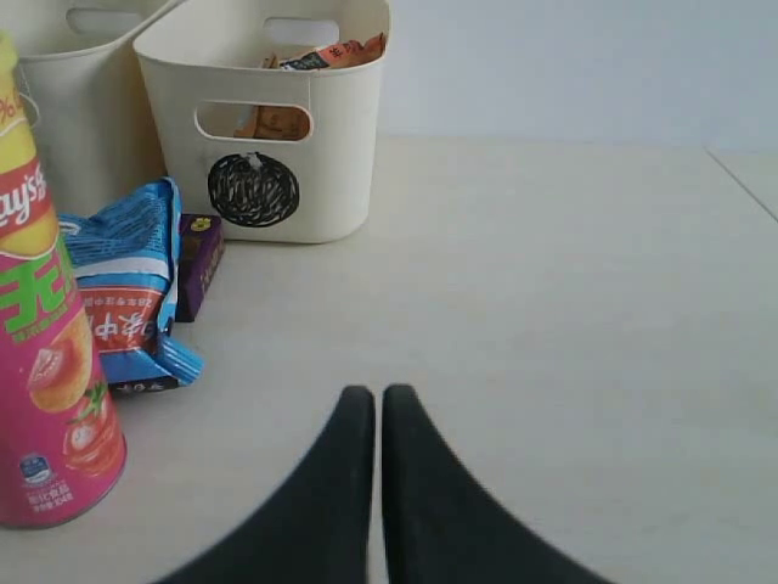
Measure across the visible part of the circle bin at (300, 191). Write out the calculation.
Actual size ≈ 15.3 cm
Edge pixels: (157, 121), (376, 121)
Size in the image = 376 − 157 = 219 px
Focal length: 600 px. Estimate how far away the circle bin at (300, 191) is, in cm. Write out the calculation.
Depth = focal length × actual size ÷ size in the image = 600 × 15.3 ÷ 219 = 41.9 cm
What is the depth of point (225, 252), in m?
0.463
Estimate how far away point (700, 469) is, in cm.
31.8
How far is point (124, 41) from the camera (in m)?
0.424
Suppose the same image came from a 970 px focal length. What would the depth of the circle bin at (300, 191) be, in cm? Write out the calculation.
Depth = focal length × actual size ÷ size in the image = 970 × 15.3 ÷ 219 = 67.8 cm
